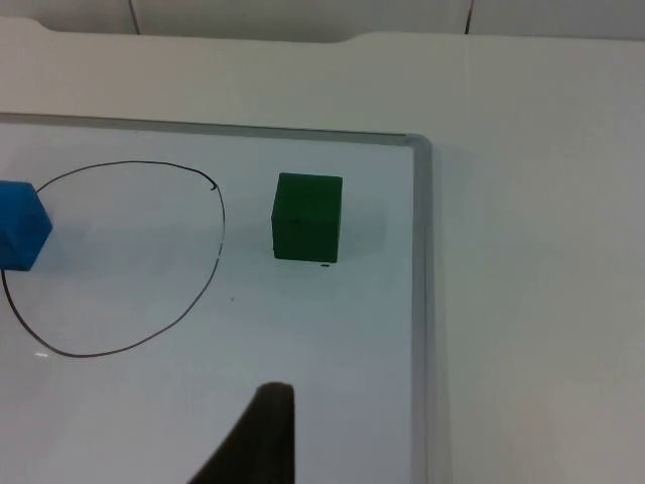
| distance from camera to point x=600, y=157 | 22.7 inches |
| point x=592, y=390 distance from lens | 16.4 inches |
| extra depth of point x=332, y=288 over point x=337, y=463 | 3.6 inches |
